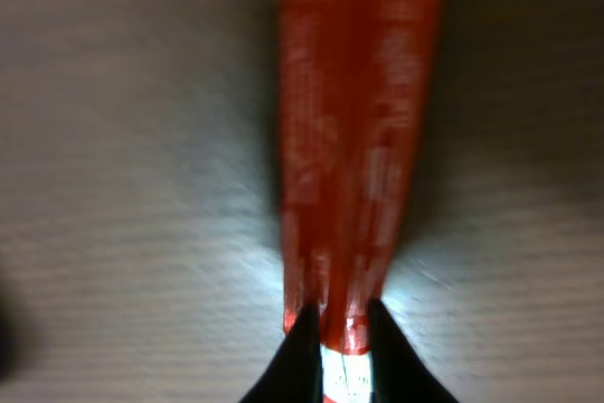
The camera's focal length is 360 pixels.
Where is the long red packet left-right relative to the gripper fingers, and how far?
right: 5 millimetres
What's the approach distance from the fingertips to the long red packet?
around 13 millimetres
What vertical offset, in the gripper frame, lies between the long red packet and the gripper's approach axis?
up: 69 millimetres
